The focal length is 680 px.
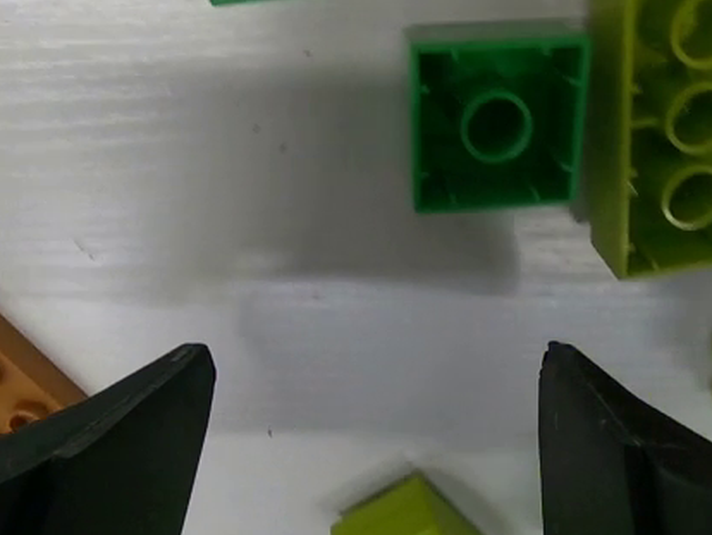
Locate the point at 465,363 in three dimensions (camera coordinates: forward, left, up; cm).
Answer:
(17.4, -2.8, -2.5)

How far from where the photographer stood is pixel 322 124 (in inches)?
5.70

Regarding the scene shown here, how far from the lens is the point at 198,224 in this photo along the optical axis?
15.5 centimetres

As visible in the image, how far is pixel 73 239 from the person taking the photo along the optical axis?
15.6 centimetres

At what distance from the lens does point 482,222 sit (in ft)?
0.512

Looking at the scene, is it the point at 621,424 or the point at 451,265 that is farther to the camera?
the point at 451,265

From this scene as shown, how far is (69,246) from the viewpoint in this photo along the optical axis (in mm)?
156

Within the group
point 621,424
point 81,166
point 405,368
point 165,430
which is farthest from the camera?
point 405,368

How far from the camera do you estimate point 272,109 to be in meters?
0.143

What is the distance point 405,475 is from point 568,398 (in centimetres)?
9.1

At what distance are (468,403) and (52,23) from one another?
5.17 inches

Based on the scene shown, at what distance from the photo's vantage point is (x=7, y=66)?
138 mm

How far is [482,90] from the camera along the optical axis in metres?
0.122

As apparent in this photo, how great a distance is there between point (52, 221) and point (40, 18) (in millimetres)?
43

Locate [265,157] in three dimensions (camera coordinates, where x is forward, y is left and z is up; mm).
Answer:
(148, 19, 24)

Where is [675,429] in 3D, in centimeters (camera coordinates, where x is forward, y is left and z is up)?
(9.4, -4.5, -2.3)

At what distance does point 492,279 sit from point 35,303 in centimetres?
11.0

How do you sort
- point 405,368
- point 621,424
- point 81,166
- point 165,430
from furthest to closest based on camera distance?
point 405,368 → point 81,166 → point 165,430 → point 621,424

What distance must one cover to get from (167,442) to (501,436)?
98 mm

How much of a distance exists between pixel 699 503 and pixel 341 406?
12.4 centimetres

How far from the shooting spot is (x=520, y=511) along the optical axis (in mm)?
200

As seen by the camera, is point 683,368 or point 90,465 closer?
point 90,465

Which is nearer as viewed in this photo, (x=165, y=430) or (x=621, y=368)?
(x=165, y=430)
